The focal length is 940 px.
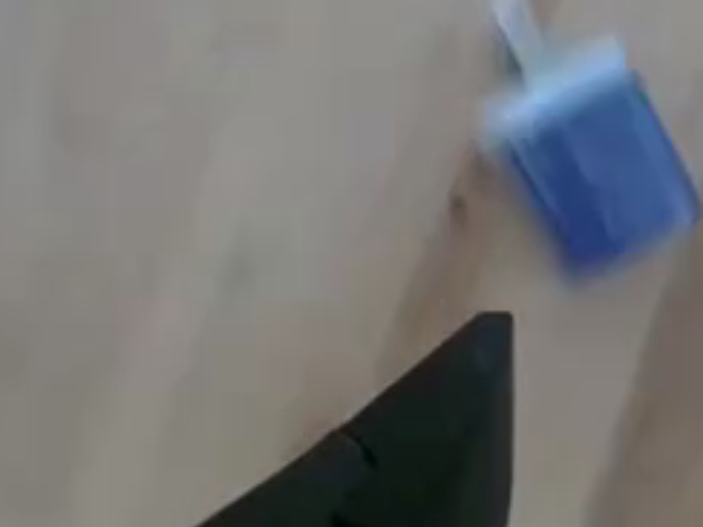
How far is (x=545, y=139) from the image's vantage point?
145 mm

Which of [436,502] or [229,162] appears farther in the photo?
[229,162]

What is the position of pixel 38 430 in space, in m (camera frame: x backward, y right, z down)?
(-0.187, -0.055, 0.030)

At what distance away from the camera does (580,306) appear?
175mm

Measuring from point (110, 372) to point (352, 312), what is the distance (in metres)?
0.045

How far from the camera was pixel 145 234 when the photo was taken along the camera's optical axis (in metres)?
0.184

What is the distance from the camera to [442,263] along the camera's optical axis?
178 mm

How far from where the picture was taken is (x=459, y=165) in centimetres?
17.7

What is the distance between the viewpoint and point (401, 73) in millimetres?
178

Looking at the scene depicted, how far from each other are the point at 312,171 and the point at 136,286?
38 mm

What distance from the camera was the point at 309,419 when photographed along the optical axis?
0.595 ft

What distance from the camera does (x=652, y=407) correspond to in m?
0.174

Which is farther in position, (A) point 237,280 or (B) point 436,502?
(A) point 237,280

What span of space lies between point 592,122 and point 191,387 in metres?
0.089

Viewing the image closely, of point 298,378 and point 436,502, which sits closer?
point 436,502

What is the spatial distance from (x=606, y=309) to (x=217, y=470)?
78 mm

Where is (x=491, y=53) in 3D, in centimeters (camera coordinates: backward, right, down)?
(-17.6, 2.7, -4.0)

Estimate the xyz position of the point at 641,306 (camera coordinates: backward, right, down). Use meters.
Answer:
(-0.174, 0.056, 0.009)

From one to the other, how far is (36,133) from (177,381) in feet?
0.173

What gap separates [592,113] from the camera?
0.472ft

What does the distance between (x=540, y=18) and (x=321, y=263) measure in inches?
2.47
